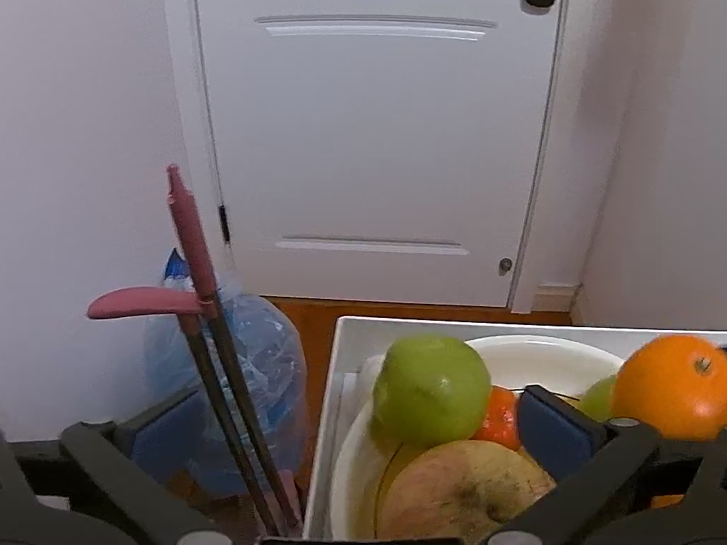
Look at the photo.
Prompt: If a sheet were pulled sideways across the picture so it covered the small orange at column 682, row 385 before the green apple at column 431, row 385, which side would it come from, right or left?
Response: Right.

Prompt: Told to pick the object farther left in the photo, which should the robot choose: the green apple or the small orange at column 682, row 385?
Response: The green apple.

